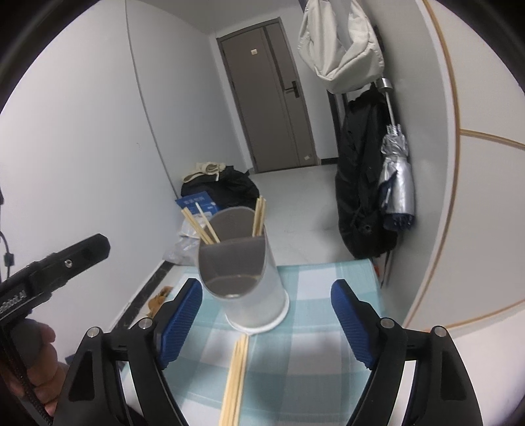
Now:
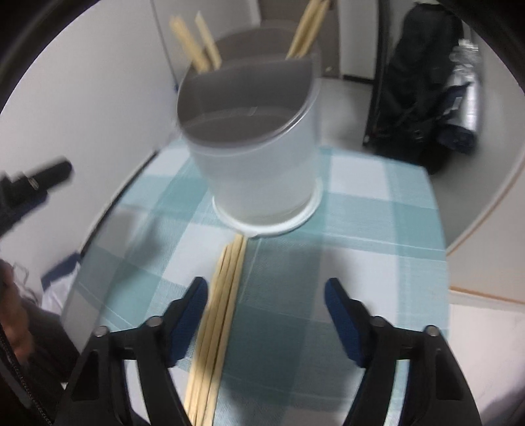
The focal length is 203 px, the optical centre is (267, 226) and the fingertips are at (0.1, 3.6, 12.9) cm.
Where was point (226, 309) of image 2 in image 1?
[240, 377]
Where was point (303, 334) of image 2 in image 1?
[284, 382]
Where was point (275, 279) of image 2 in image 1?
[266, 356]
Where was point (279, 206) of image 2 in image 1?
[263, 317]
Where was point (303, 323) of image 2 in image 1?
[283, 377]
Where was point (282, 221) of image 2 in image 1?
[268, 324]
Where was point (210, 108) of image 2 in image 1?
[219, 274]
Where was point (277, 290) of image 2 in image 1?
[268, 362]
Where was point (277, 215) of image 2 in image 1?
[264, 321]
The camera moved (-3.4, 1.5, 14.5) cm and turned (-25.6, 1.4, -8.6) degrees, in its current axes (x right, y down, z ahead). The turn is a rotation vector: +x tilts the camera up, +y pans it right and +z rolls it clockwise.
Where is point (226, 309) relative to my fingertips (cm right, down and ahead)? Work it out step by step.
Match in image 1: (240, 377)
Lens distortion: too large to triangulate
Estimated depth: about 15.4 cm
Right of the camera: about -3.4 cm
Down from the camera: about 6.8 cm
From the fingertips = (right, down, depth) - fingertips = (-3.4, 6.8, 15.4) - (0.1, 3.6, 12.9) = (-3.5, 3.2, 2.5) cm
Between the fingers? no
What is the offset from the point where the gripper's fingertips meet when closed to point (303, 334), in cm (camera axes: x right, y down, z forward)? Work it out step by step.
Match in image 1: (284, 382)
Lens distortion: too large to triangulate
Estimated depth: about 13.7 cm
Right of the camera: about 2.7 cm
Down from the camera: about 8.2 cm
From the fingertips = (right, down, depth) - fingertips = (2.7, 8.2, 13.7) - (0.1, 3.6, 12.9) = (2.6, 4.6, 0.8) cm
Between the fingers? no
